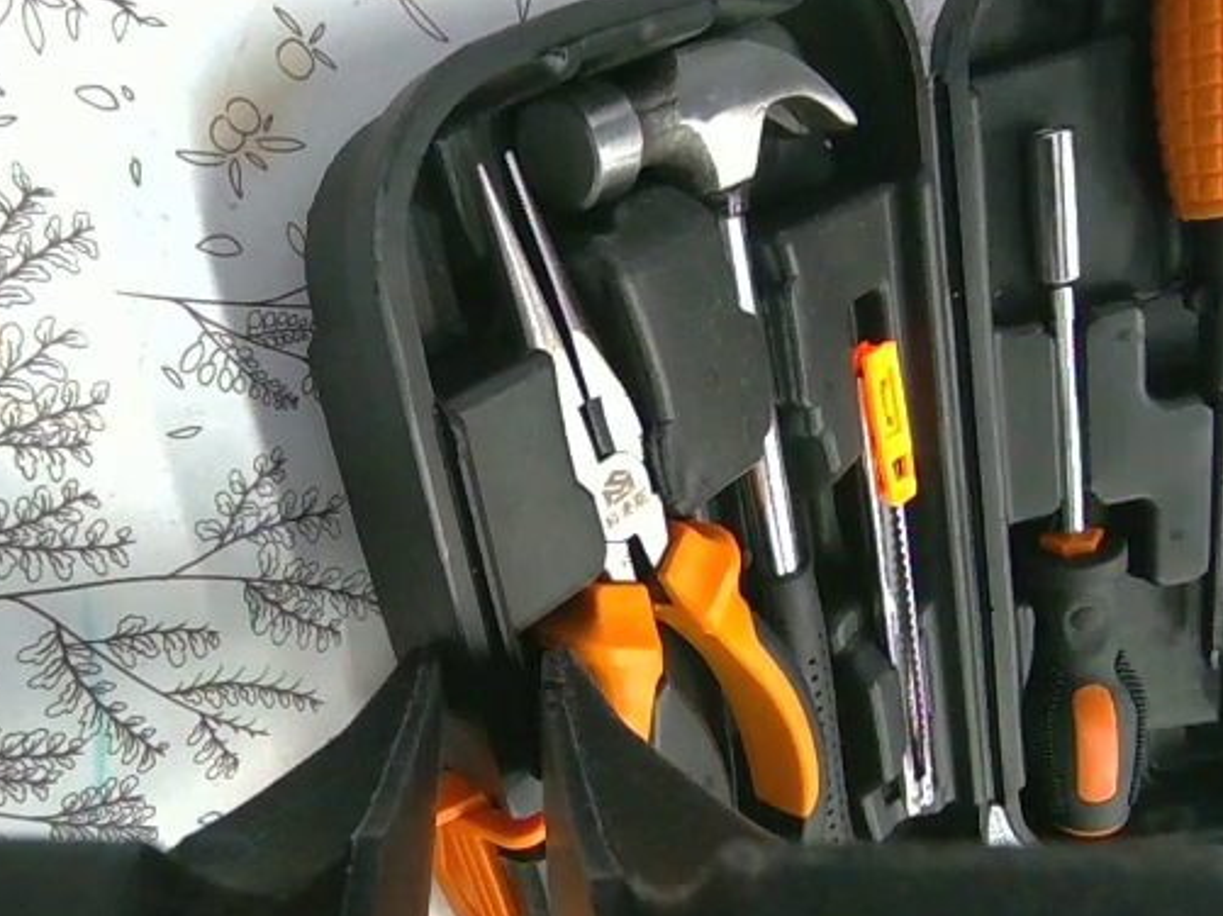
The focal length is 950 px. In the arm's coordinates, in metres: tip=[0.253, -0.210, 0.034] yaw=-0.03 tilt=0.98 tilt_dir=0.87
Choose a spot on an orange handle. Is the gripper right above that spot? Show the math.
Orange handle: pixel (705, 605)
Spot straight below the gripper: (400, 636)
Offset right in the image ≈ 0.044 m
Offset up in the image ≈ 0.005 m
Image right, in the arm's axes = (cos(yaw), sin(yaw)) = (cos(-0.03), sin(-0.03)) = (1.000, -0.030)
Image up, in the arm's axes = (-sin(yaw), cos(yaw)) = (0.030, 1.000)
Move = offset right * image right + offset up * image up = 0.044 * (1.000, -0.030) + 0.005 * (0.030, 1.000) = (0.044, 0.004) m
Target = tip + move = (0.253, -0.210) + (0.044, 0.004) = (0.297, -0.206) m
Distance to move = sqrt(0.044^2 + 0.004^2) = 0.044 m
Lined up (within 0.02 m)? 0.044 >= 0.02, so no
